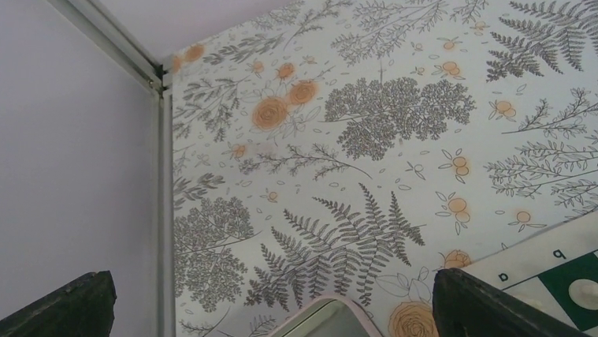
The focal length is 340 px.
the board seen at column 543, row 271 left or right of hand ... Right.
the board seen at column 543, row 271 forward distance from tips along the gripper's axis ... 107 mm.
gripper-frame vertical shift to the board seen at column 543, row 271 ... 89 mm down.
